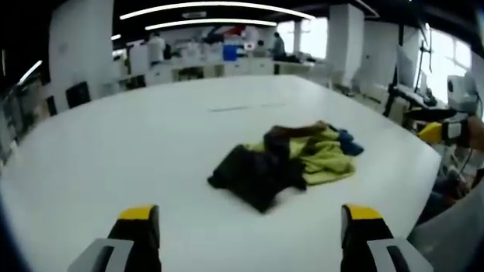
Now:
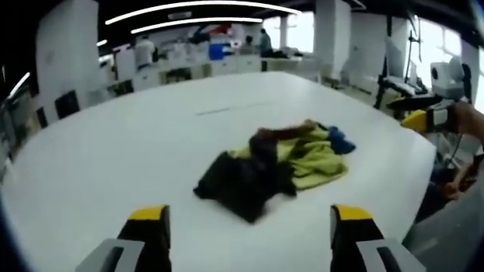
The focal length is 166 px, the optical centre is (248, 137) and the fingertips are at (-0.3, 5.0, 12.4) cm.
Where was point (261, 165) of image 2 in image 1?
[274, 159]
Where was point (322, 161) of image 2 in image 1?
[331, 159]
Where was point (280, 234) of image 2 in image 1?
[289, 225]
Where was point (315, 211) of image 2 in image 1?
[324, 206]
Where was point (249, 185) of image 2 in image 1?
[262, 177]
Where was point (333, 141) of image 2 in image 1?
[342, 142]
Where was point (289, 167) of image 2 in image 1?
[300, 163]
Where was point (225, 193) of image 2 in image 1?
[239, 183]
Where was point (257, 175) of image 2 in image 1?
[270, 168]
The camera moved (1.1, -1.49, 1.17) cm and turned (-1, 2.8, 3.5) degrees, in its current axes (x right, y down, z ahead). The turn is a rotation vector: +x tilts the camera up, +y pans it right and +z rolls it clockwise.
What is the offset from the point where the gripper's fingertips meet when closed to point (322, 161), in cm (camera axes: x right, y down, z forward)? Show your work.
In image 1: (331, 159)
Lens distortion: small
With the camera's turn undone = (331, 159) rotated by (1, -2.8, -3.5) degrees = (322, 151)
Disparity in y = 151 - 161 = -10 px
Pixels from centre = 151 - 137 = 14 px
Depth = (focal length * move down - pixels from centre * move ahead) / disparity = (166 * (-1.49) - 14 * 1.17) / (-10) = (-247.34 - 16.38) / (-10) = -263.72 / (-10) = 26.4 cm
Right of the camera ≈ 12.7 cm
Down from the camera ≈ 4.1 cm
Offset = (right, down, depth) - fingertips = (12.7, 4.1, 26.4) - (-0.3, 5.0, 12.4) = (13.0, -0.9, 14.0) cm
Is that point where the fingertips would close? no
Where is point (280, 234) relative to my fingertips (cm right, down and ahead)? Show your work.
In image 1: (289, 225)
Lens distortion: too large to triangulate
Estimated depth ≈ 18.6 cm
Right of the camera ≈ 4.1 cm
Down from the camera ≈ 12.6 cm
Offset = (right, down, depth) - fingertips = (4.1, 12.6, 18.6) - (-0.3, 5.0, 12.4) = (4.4, 7.6, 6.2) cm
Is that point where the fingertips would close? no
